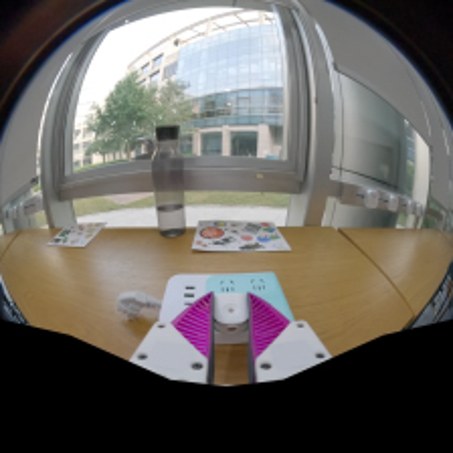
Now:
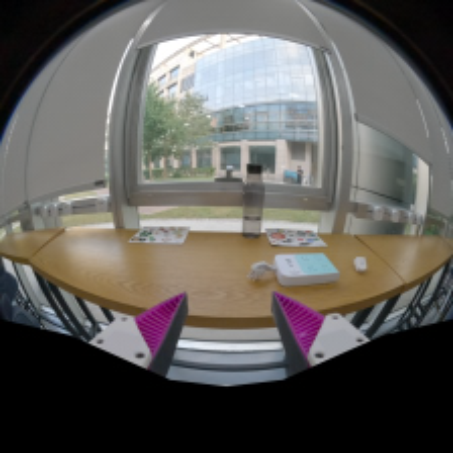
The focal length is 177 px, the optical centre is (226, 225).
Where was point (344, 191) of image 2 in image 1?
[321, 165]
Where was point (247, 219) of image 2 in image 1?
[162, 208]
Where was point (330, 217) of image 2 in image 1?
[302, 201]
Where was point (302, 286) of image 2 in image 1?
hidden
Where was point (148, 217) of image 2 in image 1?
[81, 211]
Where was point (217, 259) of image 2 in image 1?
[104, 273]
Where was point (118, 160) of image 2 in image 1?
[47, 153]
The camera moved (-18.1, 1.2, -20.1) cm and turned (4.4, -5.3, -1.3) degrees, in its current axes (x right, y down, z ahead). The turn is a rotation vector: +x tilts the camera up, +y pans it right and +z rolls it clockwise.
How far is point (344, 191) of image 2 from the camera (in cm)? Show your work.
In image 1: (321, 165)
Lens distortion: too large to triangulate
Depth: about 60.4 cm
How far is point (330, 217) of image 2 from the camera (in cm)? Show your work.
In image 1: (302, 201)
Lens distortion: too large to triangulate
Depth: about 67.8 cm
